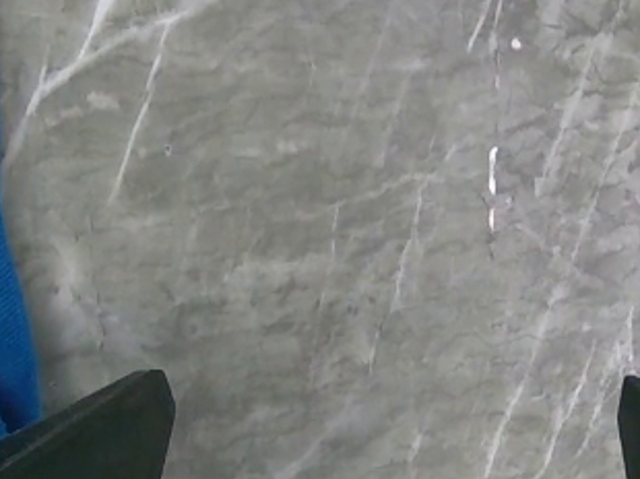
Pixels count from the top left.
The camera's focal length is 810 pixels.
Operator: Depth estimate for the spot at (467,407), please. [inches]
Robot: Maybe 12.3 inches.
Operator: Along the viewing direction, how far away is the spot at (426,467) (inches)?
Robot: 12.0 inches or so.
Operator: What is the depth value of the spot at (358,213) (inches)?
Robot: About 11.5 inches from the camera.
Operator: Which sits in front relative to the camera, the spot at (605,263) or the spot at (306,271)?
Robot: The spot at (306,271) is closer to the camera.
